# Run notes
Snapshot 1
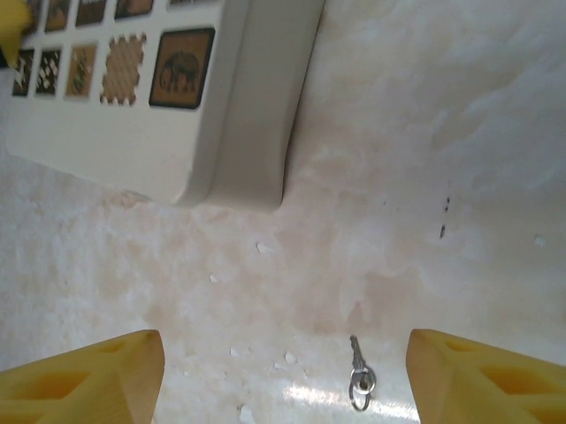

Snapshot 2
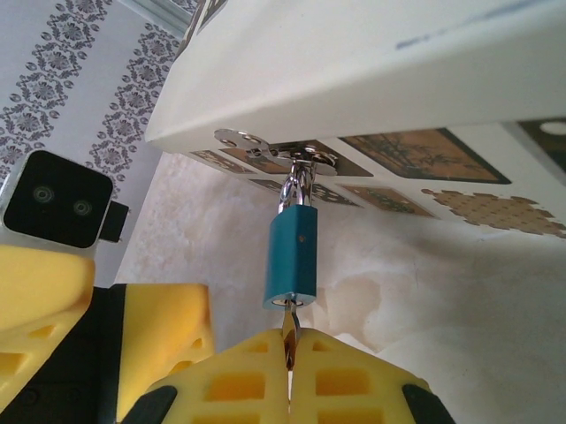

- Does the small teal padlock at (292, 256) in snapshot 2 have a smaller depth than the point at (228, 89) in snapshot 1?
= Yes.
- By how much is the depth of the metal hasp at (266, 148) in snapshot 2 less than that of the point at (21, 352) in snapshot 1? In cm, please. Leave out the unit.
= 33.4
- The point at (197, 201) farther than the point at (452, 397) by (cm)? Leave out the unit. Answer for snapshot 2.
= 25.1
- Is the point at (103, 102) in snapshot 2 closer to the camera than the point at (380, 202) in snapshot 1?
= No.
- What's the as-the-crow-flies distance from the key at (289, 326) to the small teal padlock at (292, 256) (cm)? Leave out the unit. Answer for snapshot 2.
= 1.8
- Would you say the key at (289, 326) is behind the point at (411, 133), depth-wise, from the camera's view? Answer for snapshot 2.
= Yes.
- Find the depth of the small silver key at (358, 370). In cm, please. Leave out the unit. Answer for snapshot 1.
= 19.4
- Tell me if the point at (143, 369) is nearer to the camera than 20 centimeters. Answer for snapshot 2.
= Yes.
